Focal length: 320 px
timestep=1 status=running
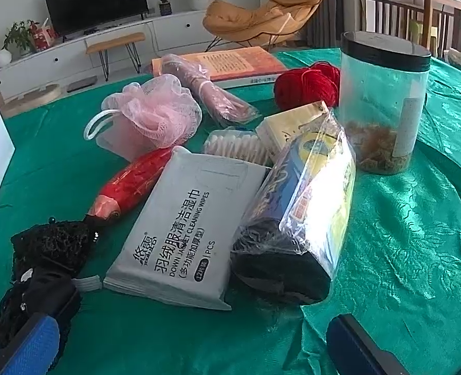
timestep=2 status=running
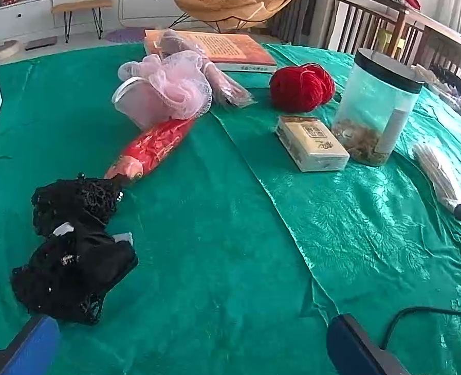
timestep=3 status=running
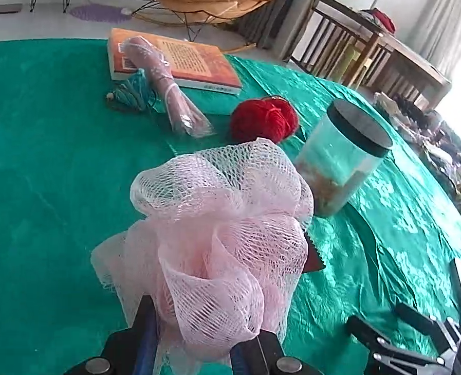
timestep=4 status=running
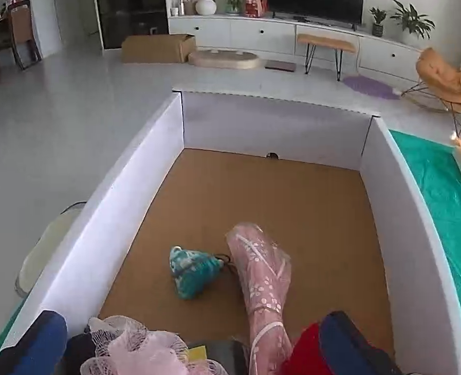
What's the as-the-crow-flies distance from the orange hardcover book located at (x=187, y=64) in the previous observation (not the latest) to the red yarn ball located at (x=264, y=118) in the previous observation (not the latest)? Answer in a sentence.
It's about 18.7 cm.
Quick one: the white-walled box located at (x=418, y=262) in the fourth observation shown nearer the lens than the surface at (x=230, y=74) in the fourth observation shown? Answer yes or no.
Yes.
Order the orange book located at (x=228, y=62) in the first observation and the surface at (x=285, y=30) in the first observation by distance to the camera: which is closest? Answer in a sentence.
It looks like the orange book located at (x=228, y=62) in the first observation is nearer.
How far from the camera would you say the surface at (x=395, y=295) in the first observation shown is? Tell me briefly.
17.9 cm from the camera.
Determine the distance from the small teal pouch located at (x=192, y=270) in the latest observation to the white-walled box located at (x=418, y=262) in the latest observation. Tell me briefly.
Close to 21.4 cm.
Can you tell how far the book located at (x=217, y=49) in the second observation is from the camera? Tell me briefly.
Looks like 51.4 cm.
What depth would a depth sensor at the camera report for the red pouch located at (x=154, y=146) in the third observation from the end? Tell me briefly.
Roughly 27.3 cm.
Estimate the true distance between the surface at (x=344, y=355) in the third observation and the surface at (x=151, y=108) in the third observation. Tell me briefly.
Close to 36.0 cm.
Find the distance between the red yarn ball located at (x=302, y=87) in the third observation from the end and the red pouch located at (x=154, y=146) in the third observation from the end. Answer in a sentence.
I'd say 21.4 cm.
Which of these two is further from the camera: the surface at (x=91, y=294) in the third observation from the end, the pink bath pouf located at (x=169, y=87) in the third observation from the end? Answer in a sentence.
The pink bath pouf located at (x=169, y=87) in the third observation from the end lies farther out.
